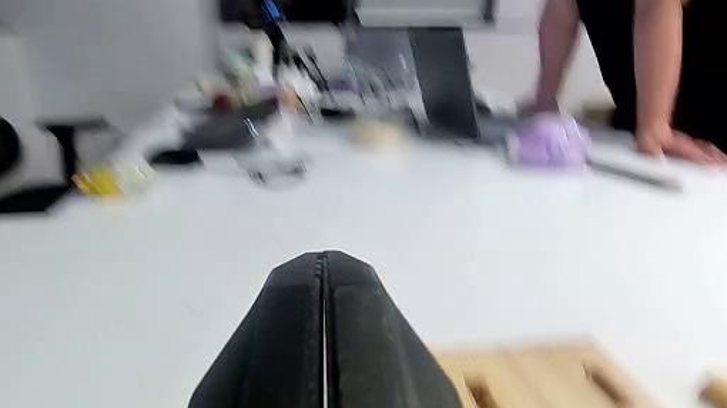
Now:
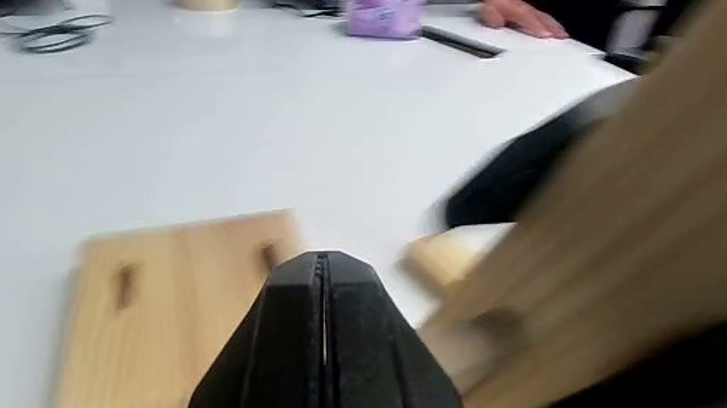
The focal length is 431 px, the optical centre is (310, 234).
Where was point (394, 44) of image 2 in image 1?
[564, 175]
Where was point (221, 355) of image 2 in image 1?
on the gripper
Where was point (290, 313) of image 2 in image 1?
on the gripper
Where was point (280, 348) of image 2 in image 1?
on the gripper
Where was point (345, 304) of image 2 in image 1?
on the gripper
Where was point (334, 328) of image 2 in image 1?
on the gripper
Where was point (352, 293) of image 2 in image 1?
on the gripper
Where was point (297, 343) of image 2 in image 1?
on the gripper
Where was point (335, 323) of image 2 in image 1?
on the gripper
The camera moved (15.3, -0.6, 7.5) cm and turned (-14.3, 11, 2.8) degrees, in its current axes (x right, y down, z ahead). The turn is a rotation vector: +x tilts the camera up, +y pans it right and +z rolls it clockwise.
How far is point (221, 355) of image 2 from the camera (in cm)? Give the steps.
In image 1: it moves with the camera, so can't triangulate
Estimated depth ≈ 6.8 cm
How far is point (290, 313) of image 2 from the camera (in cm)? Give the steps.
In image 1: it moves with the camera, so can't triangulate
Estimated depth ≈ 7.1 cm
